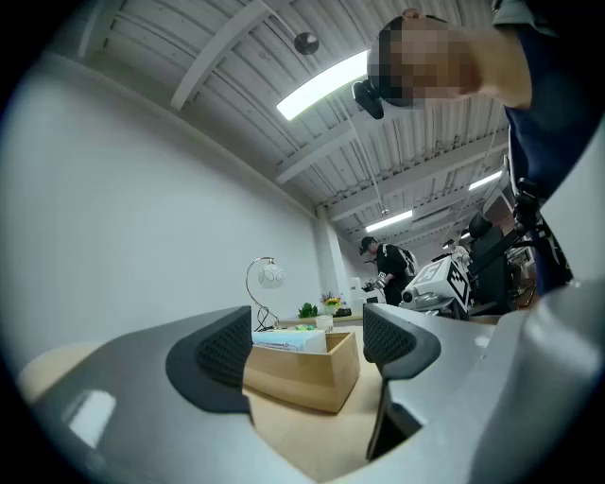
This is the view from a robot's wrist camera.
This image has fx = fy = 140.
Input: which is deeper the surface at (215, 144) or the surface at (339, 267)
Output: the surface at (339, 267)
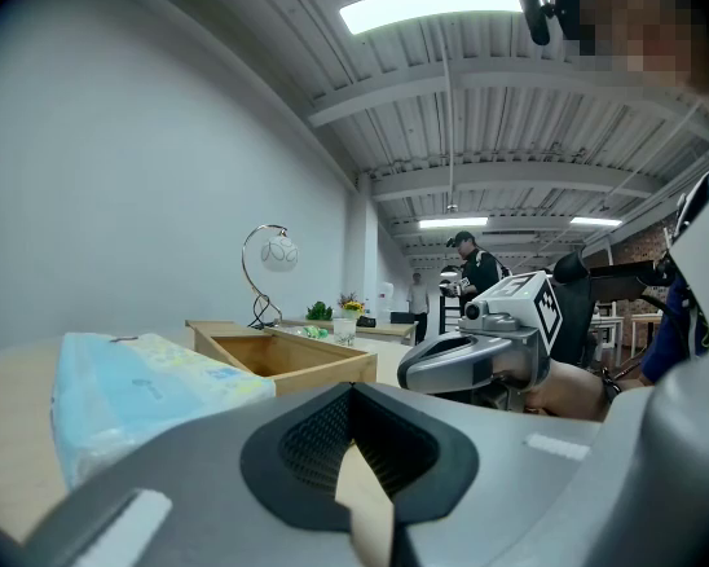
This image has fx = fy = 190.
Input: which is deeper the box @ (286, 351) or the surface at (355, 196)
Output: the surface at (355, 196)
